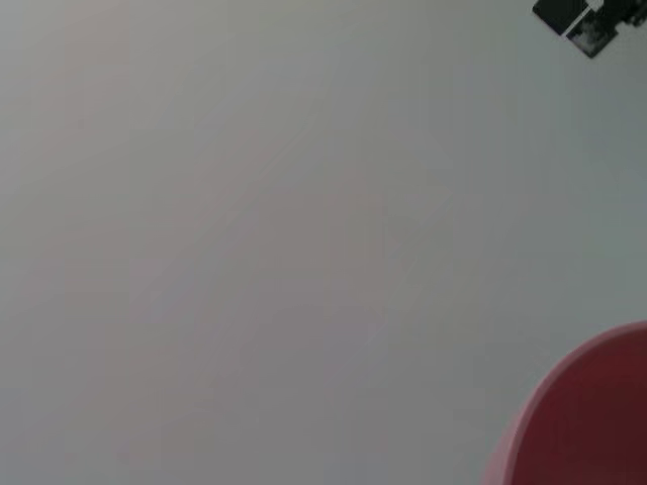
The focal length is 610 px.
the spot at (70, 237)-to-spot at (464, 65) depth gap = 0.145 m
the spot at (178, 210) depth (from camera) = 0.523 m
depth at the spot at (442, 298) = 0.503 m
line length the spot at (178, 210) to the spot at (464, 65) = 0.336 m
